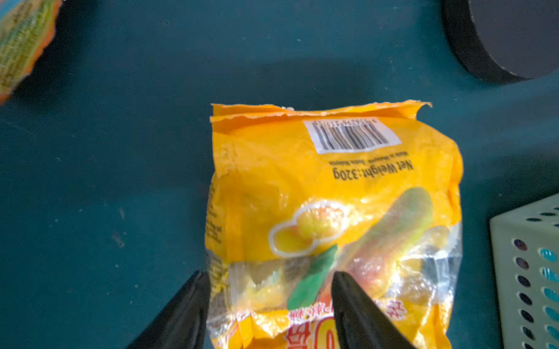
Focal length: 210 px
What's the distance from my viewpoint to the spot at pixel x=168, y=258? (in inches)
Depth: 5.5 in.

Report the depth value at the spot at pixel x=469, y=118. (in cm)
Depth: 17.6 cm.

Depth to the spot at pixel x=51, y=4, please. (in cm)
The depth is 10.3 cm.

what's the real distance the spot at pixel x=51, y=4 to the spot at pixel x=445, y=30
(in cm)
Best guess: 25.9 cm.

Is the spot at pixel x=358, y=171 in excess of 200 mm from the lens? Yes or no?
no

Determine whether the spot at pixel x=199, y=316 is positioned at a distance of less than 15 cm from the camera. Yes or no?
yes

